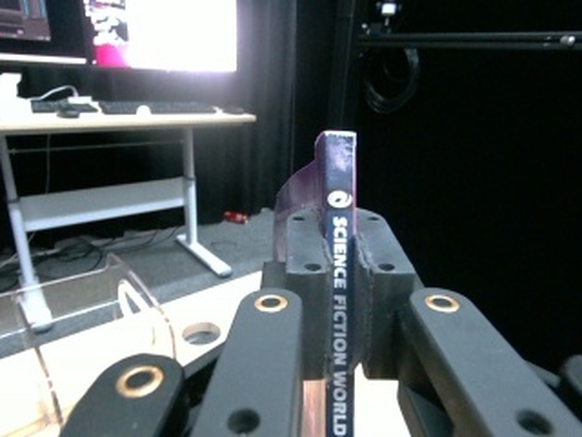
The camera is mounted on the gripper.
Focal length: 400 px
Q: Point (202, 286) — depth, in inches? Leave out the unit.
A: 70.5
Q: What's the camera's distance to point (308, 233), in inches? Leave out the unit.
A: 3.8
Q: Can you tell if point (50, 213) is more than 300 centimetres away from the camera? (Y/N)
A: N
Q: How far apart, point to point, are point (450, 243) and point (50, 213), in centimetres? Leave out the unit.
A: 161.3
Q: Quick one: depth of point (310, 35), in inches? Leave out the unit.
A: 55.0
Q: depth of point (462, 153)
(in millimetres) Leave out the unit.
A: 1280
